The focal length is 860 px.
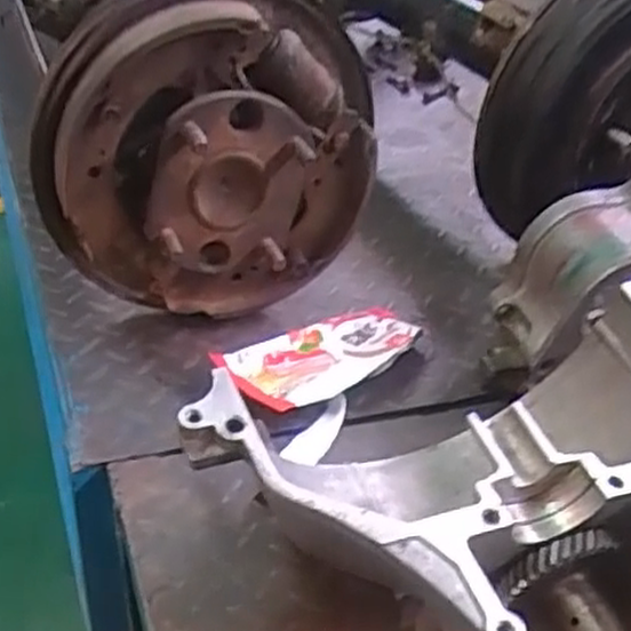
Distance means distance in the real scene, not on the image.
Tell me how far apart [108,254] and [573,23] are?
0.417 metres

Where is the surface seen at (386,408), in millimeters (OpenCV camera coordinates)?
(54, 72, 662)

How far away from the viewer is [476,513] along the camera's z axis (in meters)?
0.410

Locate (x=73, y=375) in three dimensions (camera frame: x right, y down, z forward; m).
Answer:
(-0.196, 0.048, 0.681)

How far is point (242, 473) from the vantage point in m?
0.571

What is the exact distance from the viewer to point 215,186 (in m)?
0.656

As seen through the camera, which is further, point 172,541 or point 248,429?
point 172,541

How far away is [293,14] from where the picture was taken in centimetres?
68.2

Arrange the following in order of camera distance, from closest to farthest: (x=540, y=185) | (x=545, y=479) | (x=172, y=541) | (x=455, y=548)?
(x=455, y=548)
(x=545, y=479)
(x=172, y=541)
(x=540, y=185)

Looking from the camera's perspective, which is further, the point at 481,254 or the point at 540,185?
the point at 481,254

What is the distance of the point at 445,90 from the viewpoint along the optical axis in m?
1.326

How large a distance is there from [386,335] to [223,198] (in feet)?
0.576

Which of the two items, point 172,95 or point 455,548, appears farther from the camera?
point 172,95

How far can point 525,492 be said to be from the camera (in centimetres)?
45.1

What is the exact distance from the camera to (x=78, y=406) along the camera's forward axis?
0.636 meters

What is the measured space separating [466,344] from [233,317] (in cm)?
20.2

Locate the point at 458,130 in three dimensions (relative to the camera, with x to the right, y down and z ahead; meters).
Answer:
(0.186, -0.240, 1.193)

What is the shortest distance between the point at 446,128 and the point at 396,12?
182mm

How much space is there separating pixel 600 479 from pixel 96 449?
0.340 meters

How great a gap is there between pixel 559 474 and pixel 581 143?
0.403 m

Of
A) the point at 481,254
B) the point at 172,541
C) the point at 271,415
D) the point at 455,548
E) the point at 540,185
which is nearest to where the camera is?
the point at 455,548

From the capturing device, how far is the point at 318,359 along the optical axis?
689 mm

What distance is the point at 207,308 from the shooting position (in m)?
0.738
